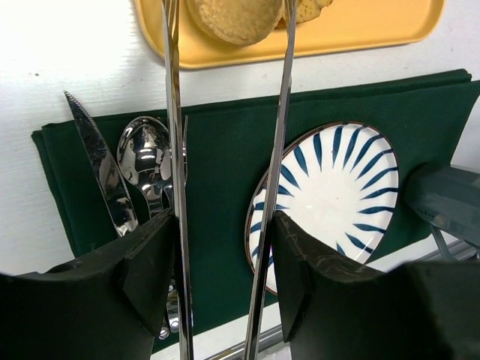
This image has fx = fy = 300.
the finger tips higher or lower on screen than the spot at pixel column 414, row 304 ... Higher
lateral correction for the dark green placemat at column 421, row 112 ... Right
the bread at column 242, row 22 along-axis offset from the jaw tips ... 119mm
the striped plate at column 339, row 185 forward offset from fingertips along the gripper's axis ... 119mm
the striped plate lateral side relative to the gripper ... Right
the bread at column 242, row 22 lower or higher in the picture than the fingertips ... Higher
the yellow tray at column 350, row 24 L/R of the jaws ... Right
